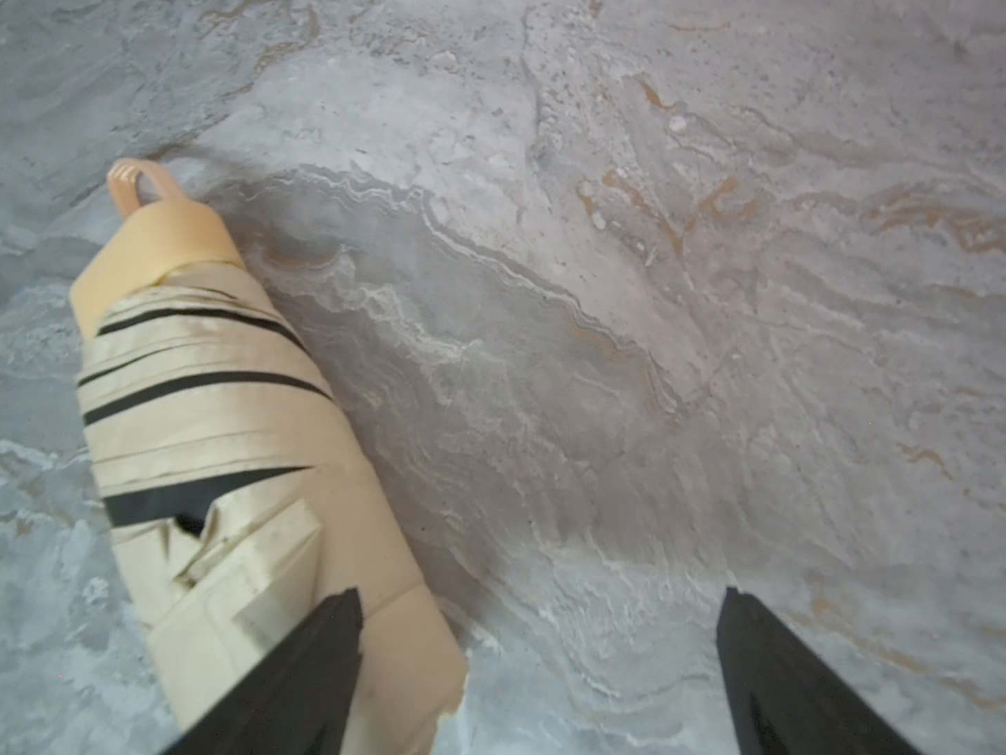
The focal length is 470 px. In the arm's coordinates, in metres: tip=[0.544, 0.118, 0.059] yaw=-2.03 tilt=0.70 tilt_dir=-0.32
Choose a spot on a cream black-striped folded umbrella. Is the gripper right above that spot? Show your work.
Cream black-striped folded umbrella: at (229, 447)
Going straight down, the gripper lands at: (563, 575)
Offset right in the image ≈ -0.076 m
Offset up in the image ≈ 0.032 m
Image right, in the arm's axes = (cos(yaw), sin(yaw)) = (cos(-2.03), sin(-2.03)) = (-0.443, -0.896)
Image up, in the arm's axes = (-sin(yaw), cos(yaw)) = (0.896, -0.443)
Move = offset right × image right + offset up × image up = -0.076 × (-0.443, -0.896) + 0.032 × (0.896, -0.443) = (0.062, 0.054) m
Target = tip + move = (0.544, 0.118) + (0.062, 0.054) = (0.606, 0.172) m
Distance to move = √(0.062² + 0.054²) = 0.082 m
Lined up (within 0.02 m)? 0.082 ≥ 0.02, so no
